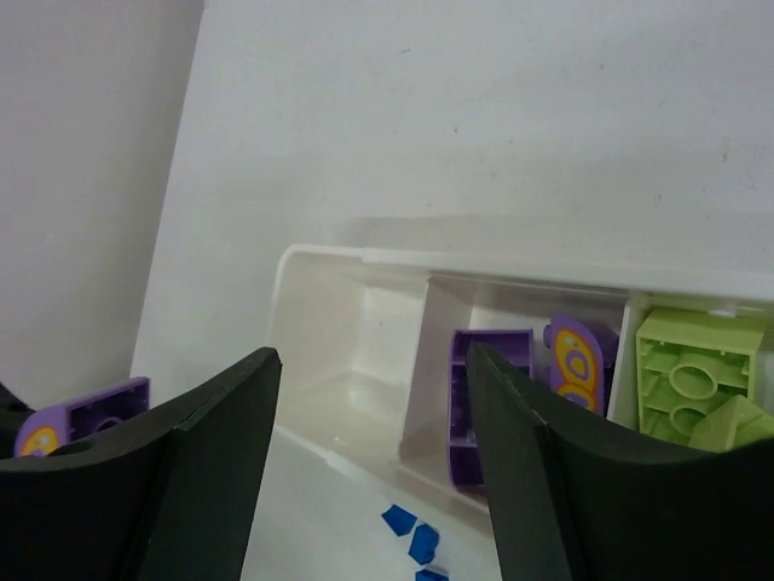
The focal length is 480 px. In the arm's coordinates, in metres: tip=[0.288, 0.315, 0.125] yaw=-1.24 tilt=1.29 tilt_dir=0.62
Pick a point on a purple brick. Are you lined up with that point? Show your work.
Purple brick: pixel (460, 408)
Spot straight below the gripper: (533, 379)
Offset right in the picture: about -0.006 m
Offset up in the picture: about -0.014 m
Picture right, in the arm's axes = (cos(yaw), sin(yaw)) = (cos(-1.24), sin(-1.24)) = (0.325, -0.946)
Picture up, in the arm's axes = (-sin(yaw), cos(yaw)) = (0.946, 0.325)
Move = offset right * picture right + offset up * picture up = -0.006 * (0.325, -0.946) + (-0.014) * (0.946, 0.325) = (-0.015, 0.001) m
Target = tip + move = (0.288, 0.315) + (-0.015, 0.001) = (0.273, 0.316) m
Length of the move = sqrt((-0.015)^2 + 0.001^2) = 0.015 m
Lined up (within 0.02 m)? 0.015 < 0.02, so yes
